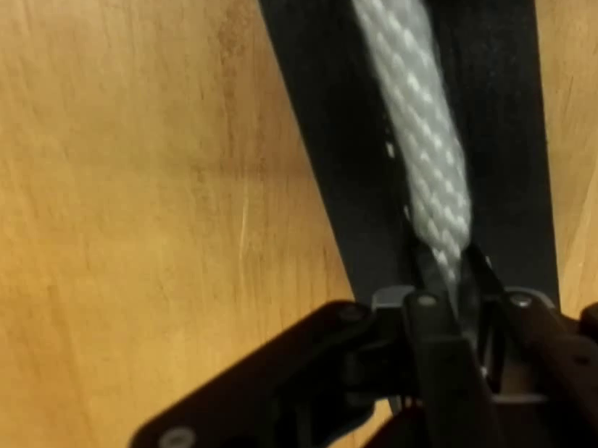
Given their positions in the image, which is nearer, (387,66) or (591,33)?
(387,66)

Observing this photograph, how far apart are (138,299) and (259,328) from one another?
0.056 metres

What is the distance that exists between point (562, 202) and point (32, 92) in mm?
215

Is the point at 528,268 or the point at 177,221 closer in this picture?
the point at 528,268

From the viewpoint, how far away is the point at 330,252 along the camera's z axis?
9.21 inches

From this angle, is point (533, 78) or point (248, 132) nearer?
point (533, 78)

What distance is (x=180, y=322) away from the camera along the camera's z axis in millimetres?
251

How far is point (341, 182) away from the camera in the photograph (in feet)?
0.513

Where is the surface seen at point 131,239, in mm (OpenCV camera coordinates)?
(-69, 7, 230)

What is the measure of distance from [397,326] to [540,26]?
133 mm

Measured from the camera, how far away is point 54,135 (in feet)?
0.684

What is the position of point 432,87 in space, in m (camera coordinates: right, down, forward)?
(0.035, -0.036, 0.136)

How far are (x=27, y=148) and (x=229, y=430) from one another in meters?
0.165

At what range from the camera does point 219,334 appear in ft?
0.838

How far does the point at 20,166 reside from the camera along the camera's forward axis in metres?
0.214

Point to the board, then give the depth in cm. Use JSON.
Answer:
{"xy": [507, 178], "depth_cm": 15.8}

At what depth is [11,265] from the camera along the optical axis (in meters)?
0.236

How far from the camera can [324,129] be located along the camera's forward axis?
0.149m
